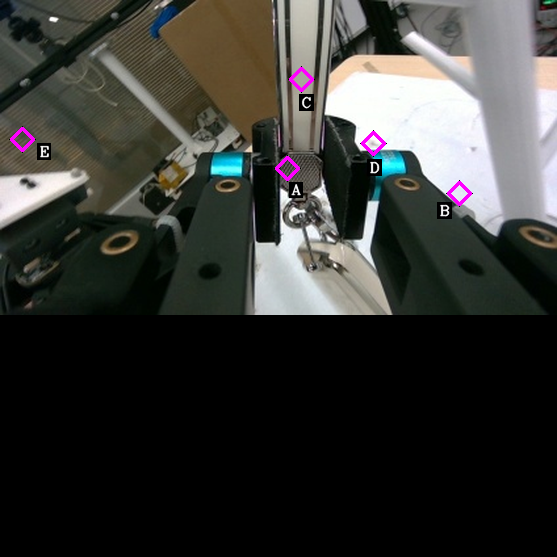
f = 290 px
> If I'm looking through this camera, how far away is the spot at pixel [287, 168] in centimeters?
9.8
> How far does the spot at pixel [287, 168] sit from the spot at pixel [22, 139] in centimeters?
126.2
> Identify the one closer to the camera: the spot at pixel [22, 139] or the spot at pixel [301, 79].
spot at pixel [301, 79]
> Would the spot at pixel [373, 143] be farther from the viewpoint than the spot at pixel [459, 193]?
Yep
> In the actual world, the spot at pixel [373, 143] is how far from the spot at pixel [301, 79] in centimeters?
28.4
